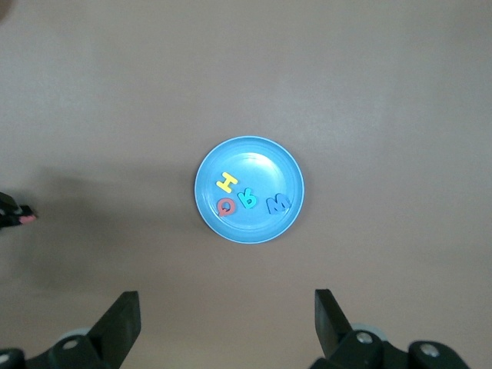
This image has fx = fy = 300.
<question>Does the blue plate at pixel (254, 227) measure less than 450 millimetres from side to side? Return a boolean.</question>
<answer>true</answer>
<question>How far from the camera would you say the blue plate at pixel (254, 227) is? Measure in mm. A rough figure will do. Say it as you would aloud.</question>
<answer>five hundred sixty-two millimetres</answer>
